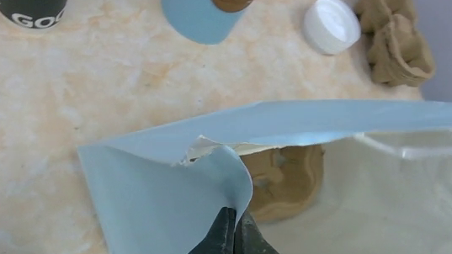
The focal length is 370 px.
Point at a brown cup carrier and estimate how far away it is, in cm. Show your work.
Location: (401, 62)
Opposite edges: (378, 30), (417, 86)
Size in pixels = √((417 - 378)² + (86 - 30)²) = 68 px
Actual size ≈ 11.7 cm
Distance = focal length × actual size / size in pixels = 370 × 11.7 / 68 = 63.7 cm
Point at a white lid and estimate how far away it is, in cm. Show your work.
Location: (332, 29)
Opposite edges: (312, 6), (348, 47)
Size in pixels = √((348 - 312)² + (47 - 6)²) = 55 px
Actual size ≈ 8.7 cm
Distance = focal length × actual size / size in pixels = 370 × 8.7 / 55 = 58.5 cm
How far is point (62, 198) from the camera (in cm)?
34.7
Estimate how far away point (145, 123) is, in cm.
41.4
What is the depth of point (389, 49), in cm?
60.3
